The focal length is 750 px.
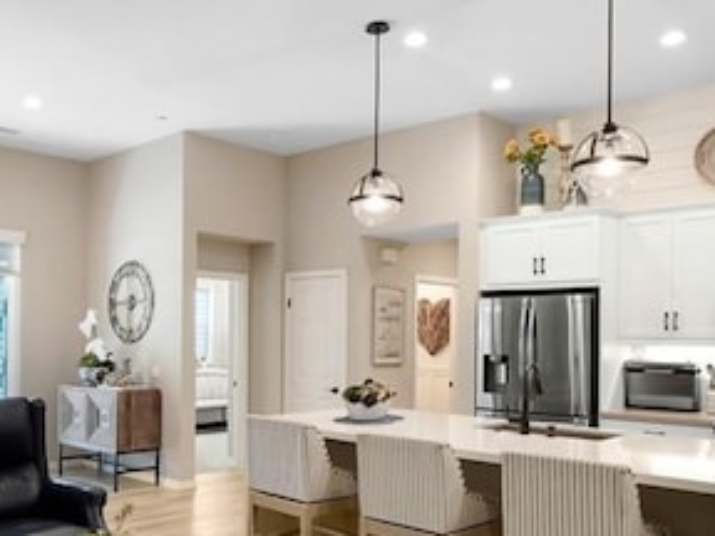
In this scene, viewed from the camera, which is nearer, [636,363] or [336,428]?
[336,428]

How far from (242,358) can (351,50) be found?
12.5 ft

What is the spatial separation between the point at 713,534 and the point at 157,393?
4903 mm

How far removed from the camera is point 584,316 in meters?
5.72

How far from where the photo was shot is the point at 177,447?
21.8 ft

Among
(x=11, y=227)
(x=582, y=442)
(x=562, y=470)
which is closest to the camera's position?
(x=562, y=470)

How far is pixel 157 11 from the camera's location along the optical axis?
4384mm

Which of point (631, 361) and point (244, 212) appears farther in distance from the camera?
point (244, 212)

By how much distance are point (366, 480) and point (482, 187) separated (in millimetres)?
3416

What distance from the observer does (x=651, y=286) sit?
5.74 m

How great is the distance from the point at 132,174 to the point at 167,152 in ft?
1.95

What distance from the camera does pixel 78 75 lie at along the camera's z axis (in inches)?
212

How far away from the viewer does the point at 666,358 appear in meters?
5.84

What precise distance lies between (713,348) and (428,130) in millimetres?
2837

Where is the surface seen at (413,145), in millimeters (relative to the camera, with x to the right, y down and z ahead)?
(453, -1034, 6816)

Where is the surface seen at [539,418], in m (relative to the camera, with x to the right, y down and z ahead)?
(1.38, 1.17, 5.82)

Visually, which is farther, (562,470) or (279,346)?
(279,346)

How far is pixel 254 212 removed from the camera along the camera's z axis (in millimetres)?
7534

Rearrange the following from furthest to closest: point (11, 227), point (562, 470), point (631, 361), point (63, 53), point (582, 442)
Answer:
point (11, 227) → point (631, 361) → point (63, 53) → point (582, 442) → point (562, 470)

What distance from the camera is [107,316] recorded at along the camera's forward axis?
7.54m

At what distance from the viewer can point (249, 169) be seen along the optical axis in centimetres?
753

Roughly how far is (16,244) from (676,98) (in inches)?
235

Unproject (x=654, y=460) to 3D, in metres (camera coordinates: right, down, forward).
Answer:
(1.23, 0.82, 3.20)
